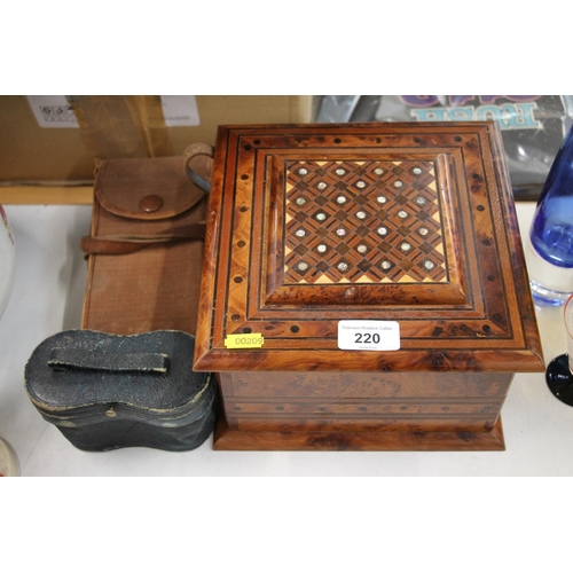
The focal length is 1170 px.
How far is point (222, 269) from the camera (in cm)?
85.0
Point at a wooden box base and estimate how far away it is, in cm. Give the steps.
Location: (360, 411)
Edge pixels: (220, 411), (500, 409)
Span in the image = sqrt((500 - 220)^2 + (411 - 409)^2) = 280 px
Actual span ≈ 21.2 cm
Depth = focal length * actual span / span in the image = 1170 * 21.2 / 280 = 88.6 cm
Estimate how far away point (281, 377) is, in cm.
84.3
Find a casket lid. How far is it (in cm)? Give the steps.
Location: (363, 249)
Edge pixels: (209, 238), (522, 259)
Span in the image = sqrt((522 - 209)^2 + (259 - 238)^2) = 314 px
Actual span ≈ 22.9 cm
Depth = focal length * actual span / span in the image = 1170 * 22.9 / 314 = 85.3 cm
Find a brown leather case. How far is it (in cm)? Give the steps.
Location: (146, 243)
Edge pixels: (127, 332), (166, 158)
Span in the image = sqrt((166 - 127)^2 + (332 - 158)^2) = 178 px
Actual span ≈ 14.9 cm
Depth = focal length * actual span / span in the image = 1170 * 14.9 / 178 = 97.9 cm
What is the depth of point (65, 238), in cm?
103.6
